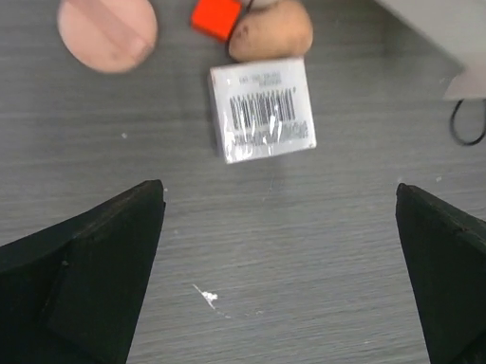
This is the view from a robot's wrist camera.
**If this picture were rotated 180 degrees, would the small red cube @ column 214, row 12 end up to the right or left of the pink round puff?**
left

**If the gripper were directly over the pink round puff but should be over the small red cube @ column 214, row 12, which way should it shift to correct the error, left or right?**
right

